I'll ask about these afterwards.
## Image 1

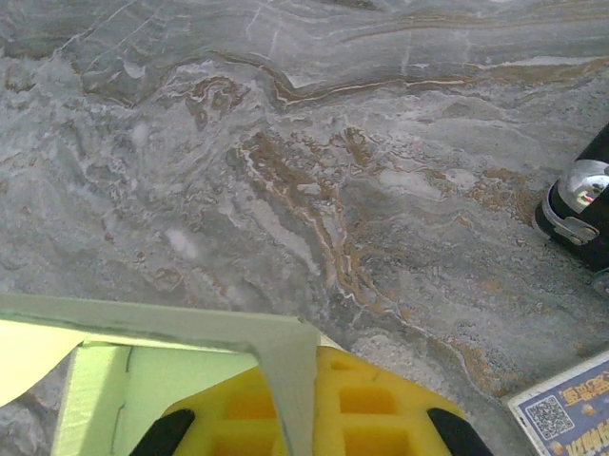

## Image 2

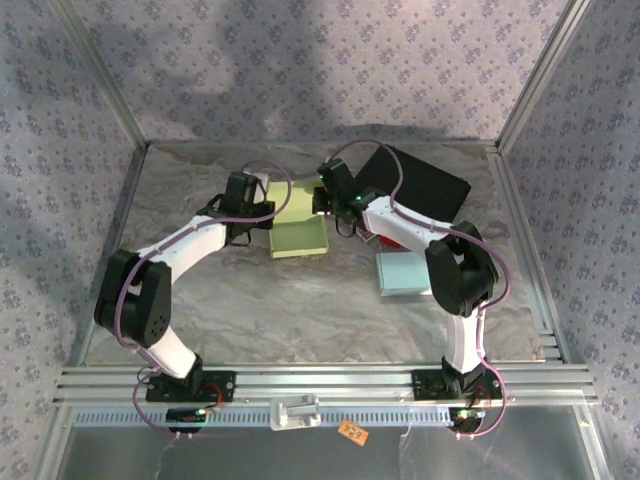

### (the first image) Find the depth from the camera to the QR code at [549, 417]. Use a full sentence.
The depth of the QR code at [549, 417] is 16.0 cm.

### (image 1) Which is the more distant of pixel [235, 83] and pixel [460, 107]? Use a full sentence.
Checking pixel [235, 83] against pixel [460, 107], the farther from the camera turns out to be pixel [235, 83].

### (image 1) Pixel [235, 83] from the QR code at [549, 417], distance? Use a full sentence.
A straight line from pixel [235, 83] to the QR code at [549, 417] would be 28.8 cm long.

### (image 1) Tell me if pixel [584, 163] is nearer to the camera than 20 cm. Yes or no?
Yes

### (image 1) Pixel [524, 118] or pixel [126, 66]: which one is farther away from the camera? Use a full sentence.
Given pixel [524, 118] and pixel [126, 66], the farther one from the lens is pixel [126, 66].

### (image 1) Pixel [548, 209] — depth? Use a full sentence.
From where the picture was taken, pixel [548, 209] is about 16.8 cm away.

